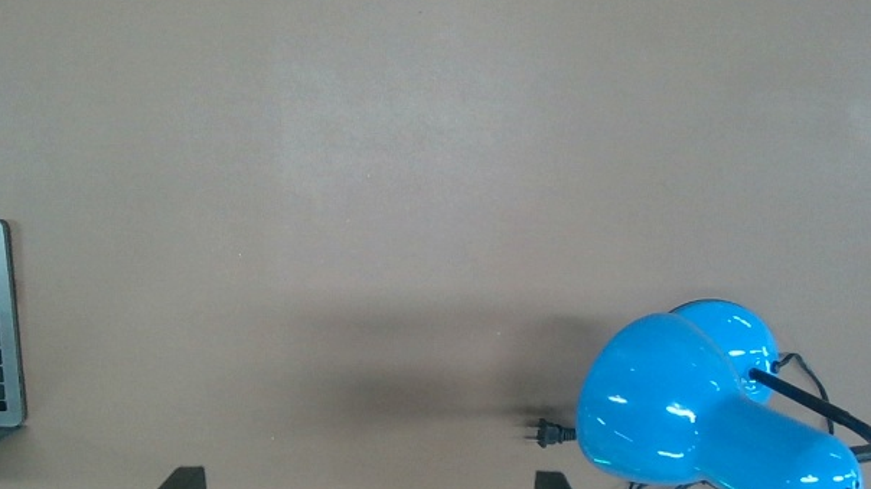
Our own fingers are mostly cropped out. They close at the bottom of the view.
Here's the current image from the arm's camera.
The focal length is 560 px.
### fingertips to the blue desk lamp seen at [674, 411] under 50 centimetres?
yes

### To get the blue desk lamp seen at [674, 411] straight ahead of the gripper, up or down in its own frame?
down

